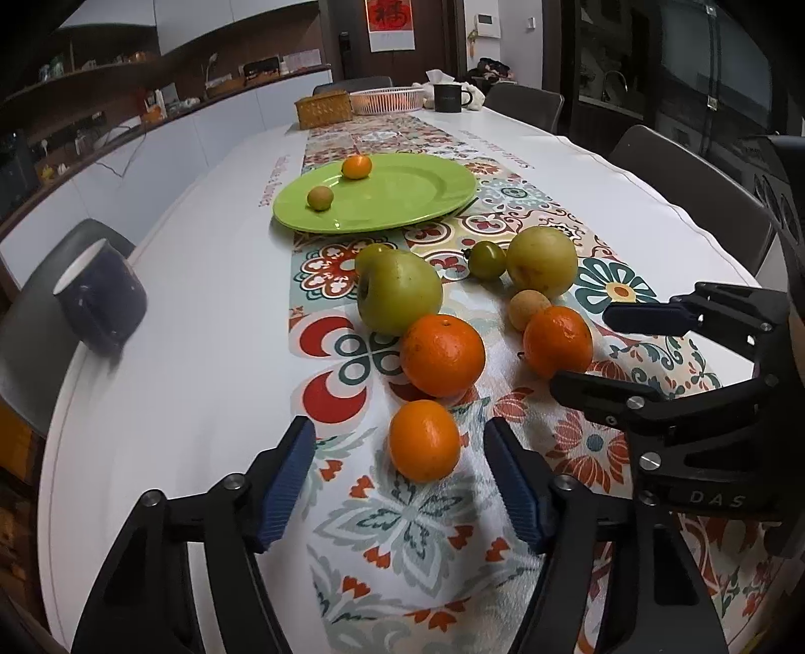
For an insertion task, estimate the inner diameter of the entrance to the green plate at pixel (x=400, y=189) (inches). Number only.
7.6
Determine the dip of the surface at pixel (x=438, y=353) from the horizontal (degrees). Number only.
28
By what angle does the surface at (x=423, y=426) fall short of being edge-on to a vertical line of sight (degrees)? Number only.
86
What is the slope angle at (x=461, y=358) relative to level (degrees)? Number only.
38
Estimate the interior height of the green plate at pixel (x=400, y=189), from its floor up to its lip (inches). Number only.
0.6
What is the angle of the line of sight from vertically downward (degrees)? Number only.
42
